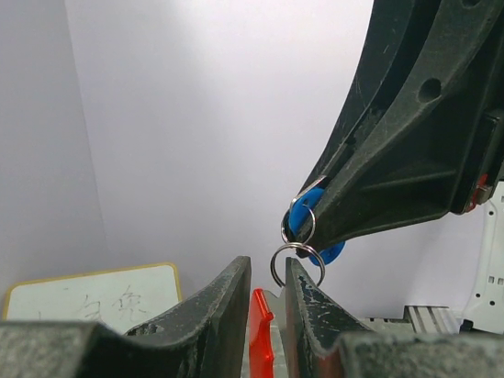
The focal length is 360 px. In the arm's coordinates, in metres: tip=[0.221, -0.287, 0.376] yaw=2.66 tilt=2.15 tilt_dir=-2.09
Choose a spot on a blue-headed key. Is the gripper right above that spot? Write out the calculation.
Blue-headed key: at (308, 204)
Going straight down, the gripper lands at: (283, 268)
Gap right in the picture ≈ 0.011 m
Gap up in the picture ≈ 0.005 m
Picture right, in the arm's axes = (cos(yaw), sin(yaw)) = (cos(2.66), sin(2.66)) = (-0.886, 0.463)
Picture up, in the arm's axes = (-sin(yaw), cos(yaw)) = (-0.463, -0.886)
Move = gap right × picture right + gap up × picture up = 0.011 × (-0.886, 0.463) + 0.005 × (-0.463, -0.886) = (-0.012, 0.001) m
Target = tip + move = (0.221, -0.287) + (-0.012, 0.001) = (0.209, -0.286) m
Length of the move = √((-0.012)² + 0.001²) = 0.012 m
Lined up (within 0.02 m)? 0.012 < 0.02, so yes
